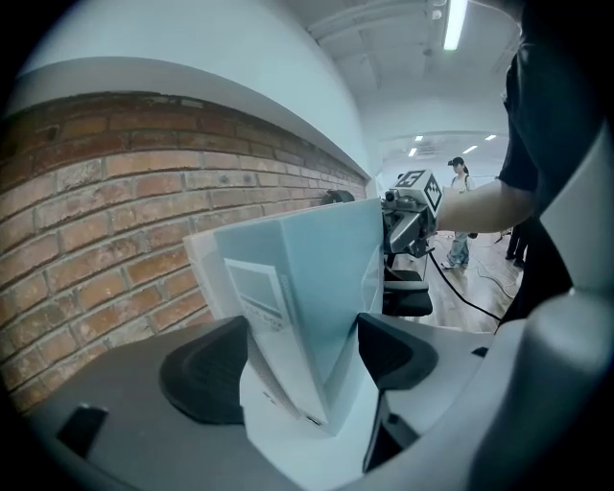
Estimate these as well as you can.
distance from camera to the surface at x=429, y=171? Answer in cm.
19.6

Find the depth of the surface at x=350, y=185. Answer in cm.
152.5

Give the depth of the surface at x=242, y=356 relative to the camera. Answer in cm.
7.1

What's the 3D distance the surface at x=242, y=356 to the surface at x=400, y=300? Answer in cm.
86.0

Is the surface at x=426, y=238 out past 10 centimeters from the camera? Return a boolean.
True

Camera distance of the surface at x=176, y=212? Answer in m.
0.272

